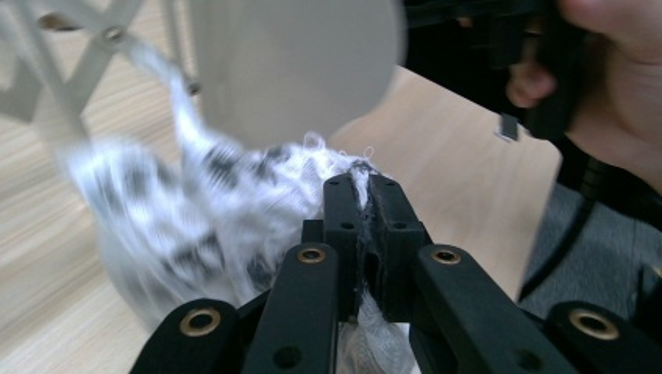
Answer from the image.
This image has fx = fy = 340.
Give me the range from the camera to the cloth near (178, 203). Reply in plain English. From the lens, the cloth near (178, 203) is about 0.131 m away.
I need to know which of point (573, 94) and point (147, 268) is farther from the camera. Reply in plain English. Depth comparison of point (573, 94) and point (147, 268): the farther is point (573, 94).
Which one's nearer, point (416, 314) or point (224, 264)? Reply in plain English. From the camera's viewpoint, the closer of point (416, 314) and point (224, 264) is point (416, 314).
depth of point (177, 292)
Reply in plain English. Point (177, 292) lies at roughly 0.113 m from the camera.
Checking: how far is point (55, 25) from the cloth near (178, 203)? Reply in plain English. The actual distance between point (55, 25) and the cloth near (178, 203) is close to 0.393 m.
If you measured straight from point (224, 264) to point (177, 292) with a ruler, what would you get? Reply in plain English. Between point (224, 264) and point (177, 292), the distance is 0.018 m.
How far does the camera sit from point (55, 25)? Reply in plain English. Looking through the camera, point (55, 25) is about 0.374 m away.
